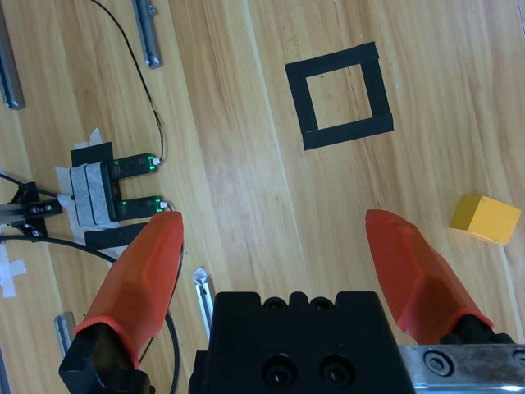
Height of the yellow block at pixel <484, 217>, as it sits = 0.040 metres
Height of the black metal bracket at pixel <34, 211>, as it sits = 0.018 metres
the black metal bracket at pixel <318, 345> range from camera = 0.072 metres
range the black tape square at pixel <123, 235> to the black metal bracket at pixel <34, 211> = 0.114 metres
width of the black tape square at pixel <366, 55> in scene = 0.101 metres
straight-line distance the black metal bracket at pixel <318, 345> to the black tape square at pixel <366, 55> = 0.364 metres
